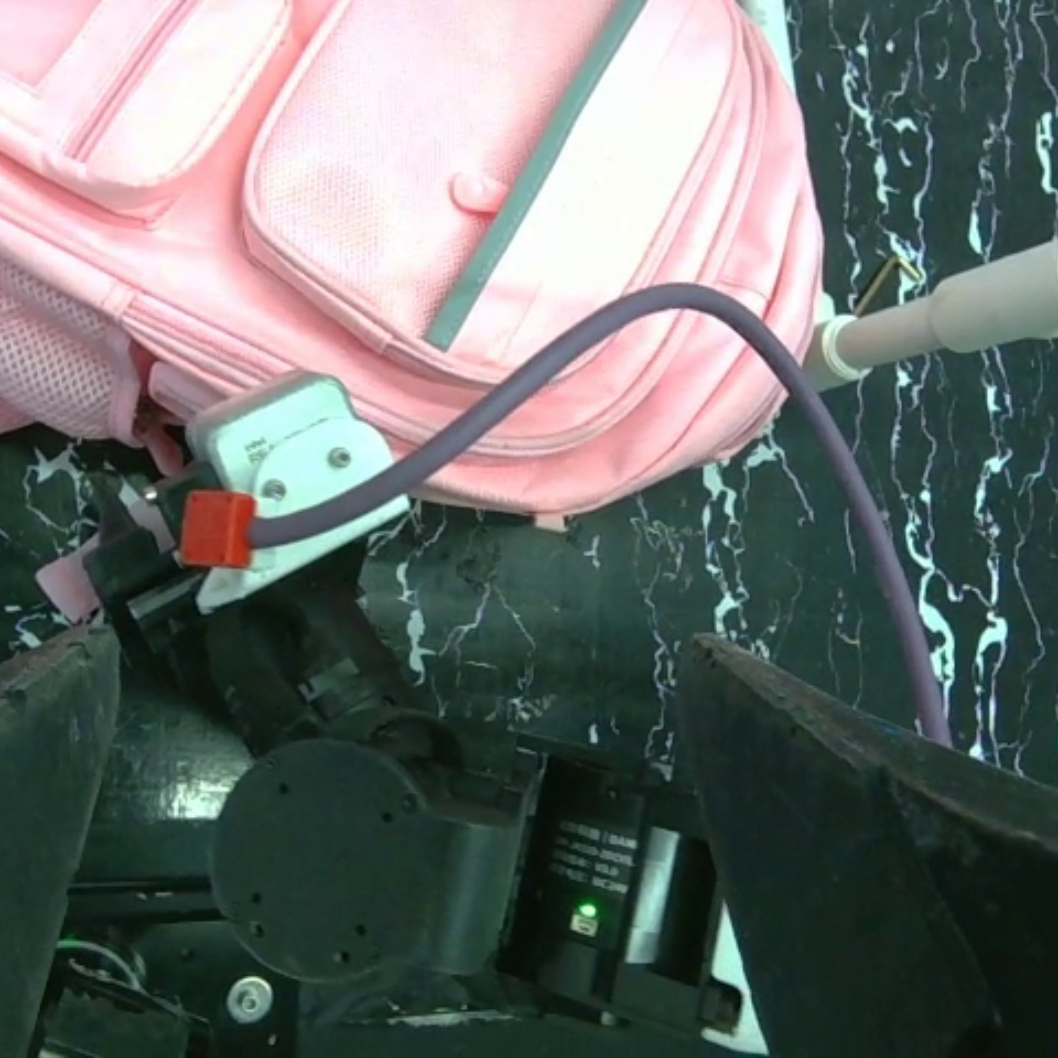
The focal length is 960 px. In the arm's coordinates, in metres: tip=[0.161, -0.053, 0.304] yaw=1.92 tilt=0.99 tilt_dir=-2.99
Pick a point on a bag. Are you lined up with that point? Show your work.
Bag: at (155, 203)
Spot straight below the gripper: (250, 635)
Gap right in the image ≈ -0.034 m
Gap up in the image ≈ 0.146 m
Image right, in the arm's axes = (cos(yaw), sin(yaw)) = (cos(1.92), sin(1.92)) = (-0.342, 0.940)
Image up, in the arm's axes = (-sin(yaw), cos(yaw)) = (-0.940, -0.342)
Move = gap right × image right + gap up × image up = -0.034 × (-0.342, 0.940) + 0.146 × (-0.940, -0.342) = (-0.126, -0.082) m
Goal = tip + move = (0.161, -0.053) + (-0.126, -0.082) = (0.035, -0.135) m
Distance to move = √((-0.126)² + (-0.082)²) = 0.150 m
Lined up (within 0.02 m)? 0.150 ≥ 0.02, so no
